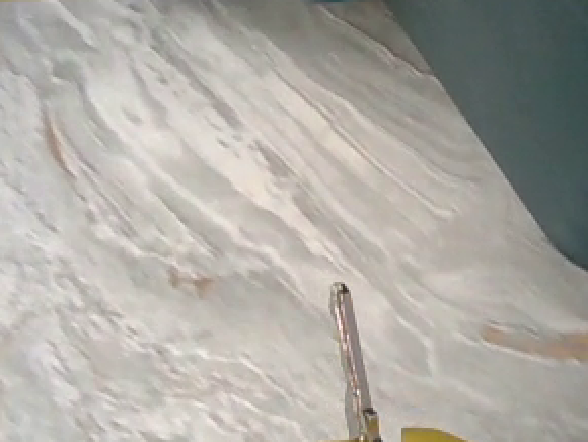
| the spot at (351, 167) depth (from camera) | 7.1 inches |
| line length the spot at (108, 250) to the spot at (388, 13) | 3.5 inches |
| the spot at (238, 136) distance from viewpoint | 7.6 inches |
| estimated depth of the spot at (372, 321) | 6.5 inches |
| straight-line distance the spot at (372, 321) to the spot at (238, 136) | 2.3 inches |
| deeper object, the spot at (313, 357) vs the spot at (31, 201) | The spot at (31, 201) |
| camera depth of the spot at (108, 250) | 7.8 inches |
